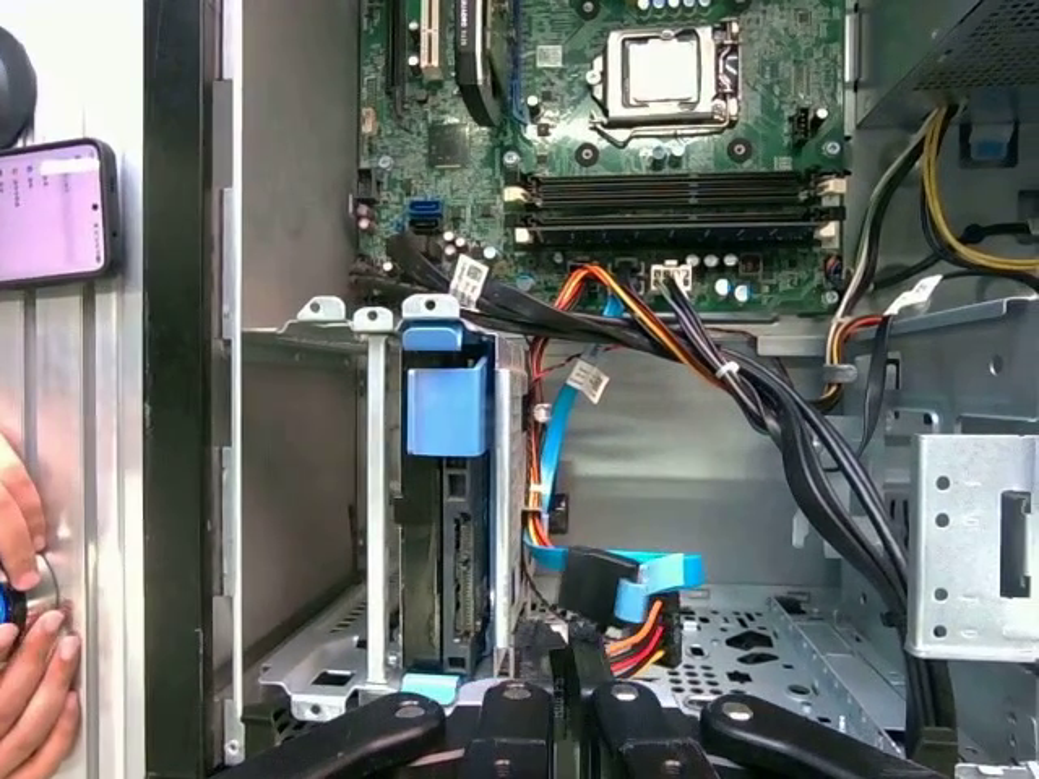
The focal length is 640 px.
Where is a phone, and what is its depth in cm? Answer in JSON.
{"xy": [57, 213], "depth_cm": 36.4}
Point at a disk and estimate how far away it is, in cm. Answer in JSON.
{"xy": [452, 537], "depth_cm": 19.6}
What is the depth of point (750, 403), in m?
0.26
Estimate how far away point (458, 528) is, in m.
0.20
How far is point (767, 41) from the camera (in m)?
0.31
